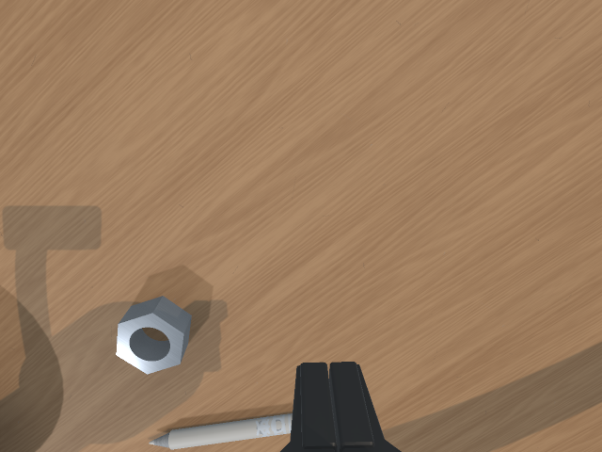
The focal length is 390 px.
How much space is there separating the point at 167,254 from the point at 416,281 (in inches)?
6.14

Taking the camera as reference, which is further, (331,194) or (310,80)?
(331,194)

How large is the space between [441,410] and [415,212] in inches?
6.10

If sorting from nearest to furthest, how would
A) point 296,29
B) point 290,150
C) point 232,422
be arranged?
point 296,29, point 290,150, point 232,422

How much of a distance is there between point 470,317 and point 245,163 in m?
0.177

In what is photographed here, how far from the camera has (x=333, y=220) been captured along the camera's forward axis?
0.772 ft

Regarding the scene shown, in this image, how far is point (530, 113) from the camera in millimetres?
218

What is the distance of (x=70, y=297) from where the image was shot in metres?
0.247

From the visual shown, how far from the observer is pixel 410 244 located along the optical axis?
242 mm

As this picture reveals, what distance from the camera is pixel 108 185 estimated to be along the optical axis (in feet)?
0.736

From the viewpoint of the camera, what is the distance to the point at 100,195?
0.741 ft

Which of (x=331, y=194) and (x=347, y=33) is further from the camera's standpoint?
(x=331, y=194)

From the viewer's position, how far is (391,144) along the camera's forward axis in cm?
22.1

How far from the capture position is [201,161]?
8.71 inches

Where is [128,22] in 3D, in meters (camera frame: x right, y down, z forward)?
(-0.087, -0.102, 0.197)

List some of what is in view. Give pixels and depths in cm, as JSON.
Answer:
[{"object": "marker", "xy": [226, 432], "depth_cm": 27.3}, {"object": "nut", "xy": [147, 347], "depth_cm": 25.0}]

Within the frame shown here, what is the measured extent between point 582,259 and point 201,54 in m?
0.259

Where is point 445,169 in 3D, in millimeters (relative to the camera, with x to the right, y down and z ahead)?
(83, -32, 227)
